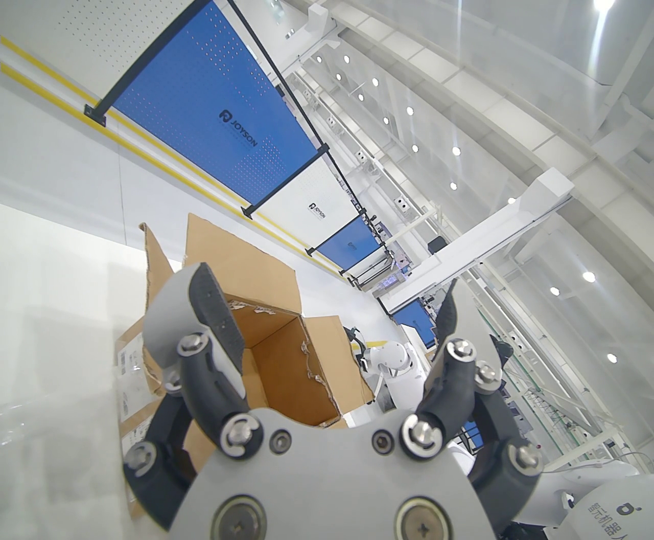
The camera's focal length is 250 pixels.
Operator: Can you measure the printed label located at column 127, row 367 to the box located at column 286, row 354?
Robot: Around 0.304 m, point to point.
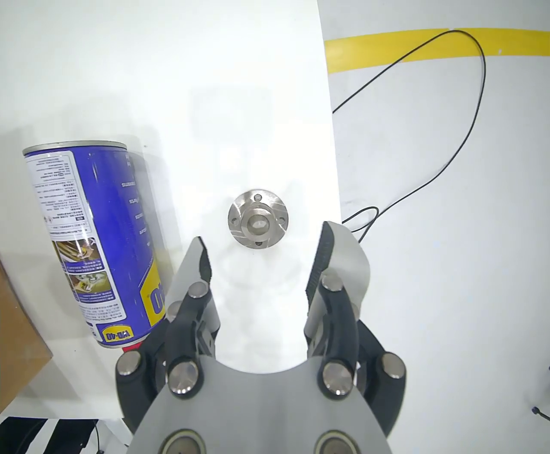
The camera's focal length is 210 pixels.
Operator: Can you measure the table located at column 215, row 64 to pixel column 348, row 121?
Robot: Around 0.649 m, point to point.
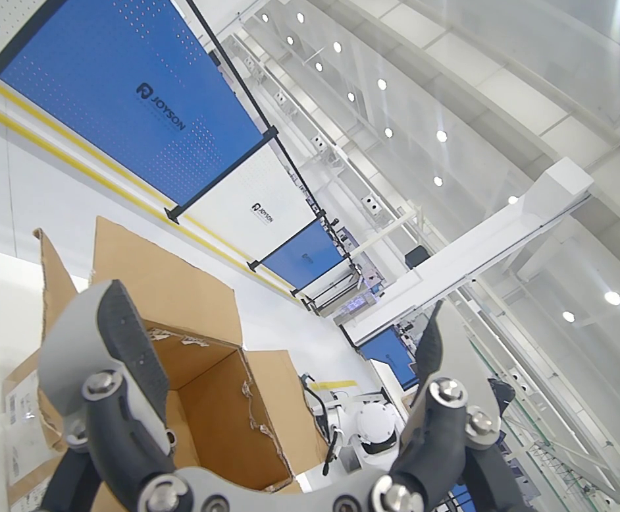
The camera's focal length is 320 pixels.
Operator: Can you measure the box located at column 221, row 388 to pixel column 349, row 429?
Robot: Around 0.267 m, point to point.
